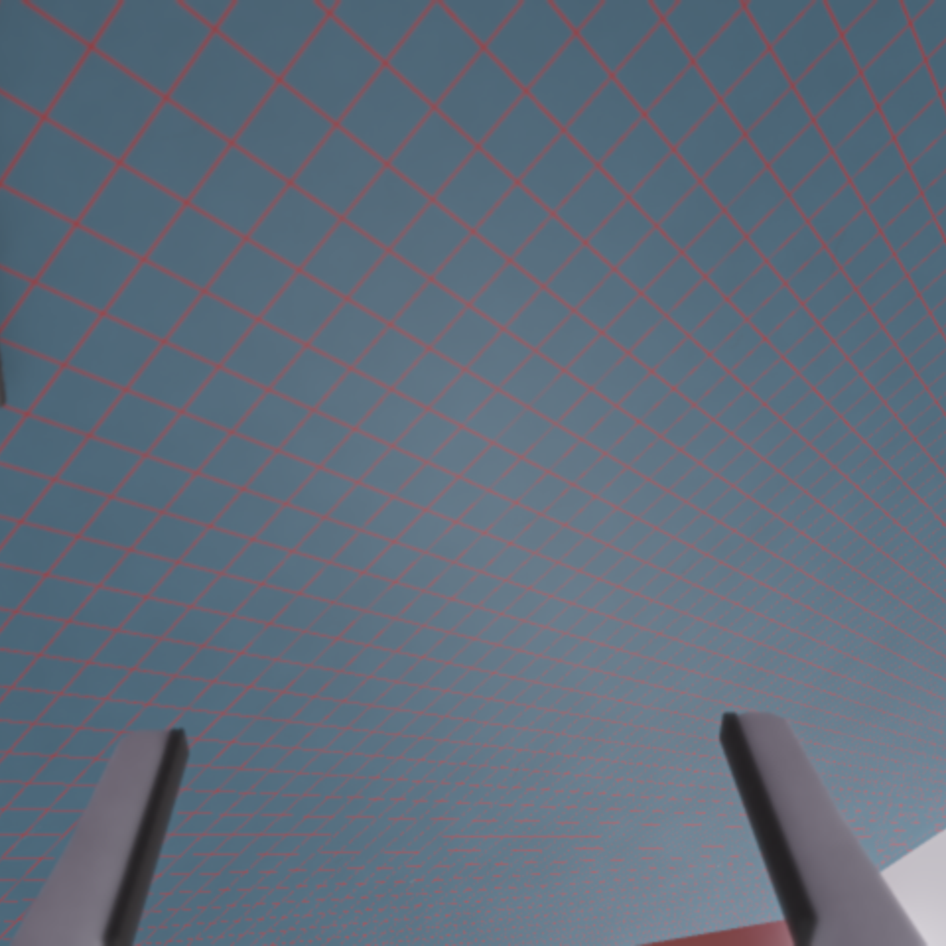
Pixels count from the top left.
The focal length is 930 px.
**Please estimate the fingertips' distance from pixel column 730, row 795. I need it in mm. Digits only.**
435

